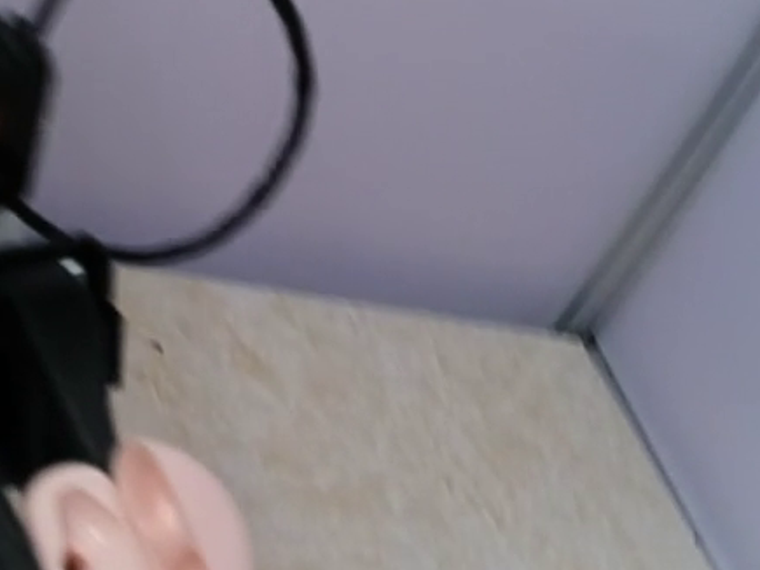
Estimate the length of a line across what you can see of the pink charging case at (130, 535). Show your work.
Actual size ~ 4.4 cm
Endpoints: (30, 535), (247, 535)
Apparent size = 247 - 30 = 217 px
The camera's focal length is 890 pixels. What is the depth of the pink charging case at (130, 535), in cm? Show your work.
Depth = focal length * actual size / apparent size = 890 * 4.4 / 217 = 18.0 cm
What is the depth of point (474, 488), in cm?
68.4
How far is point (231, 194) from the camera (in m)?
0.782
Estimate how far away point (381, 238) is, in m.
0.853
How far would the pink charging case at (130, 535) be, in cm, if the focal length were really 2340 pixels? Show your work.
Depth = focal length * actual size / apparent size = 2340 * 4.4 / 217 = 47.4 cm
